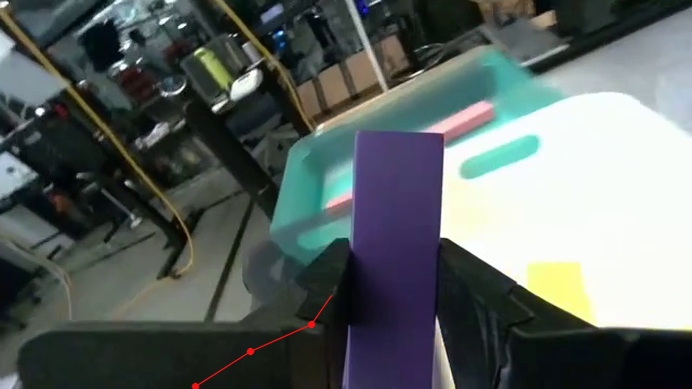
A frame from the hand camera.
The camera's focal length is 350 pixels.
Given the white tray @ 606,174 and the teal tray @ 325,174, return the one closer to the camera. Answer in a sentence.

Weighing the white tray @ 606,174 against the teal tray @ 325,174 for camera distance, the nearer is the white tray.

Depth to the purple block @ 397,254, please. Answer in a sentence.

The purple block @ 397,254 has a depth from the camera of 0.095 m.

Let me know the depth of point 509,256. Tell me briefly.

The scene depth at point 509,256 is 0.249 m.

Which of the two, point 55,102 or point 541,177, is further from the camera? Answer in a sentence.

From the camera's viewpoint, the farther of point 55,102 and point 541,177 is point 55,102.

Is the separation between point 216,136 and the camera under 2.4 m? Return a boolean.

True

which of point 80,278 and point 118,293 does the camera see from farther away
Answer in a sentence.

Of point 80,278 and point 118,293, the one farther from the camera is point 80,278.

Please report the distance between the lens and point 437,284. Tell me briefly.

The scene depth at point 437,284 is 0.098 m.

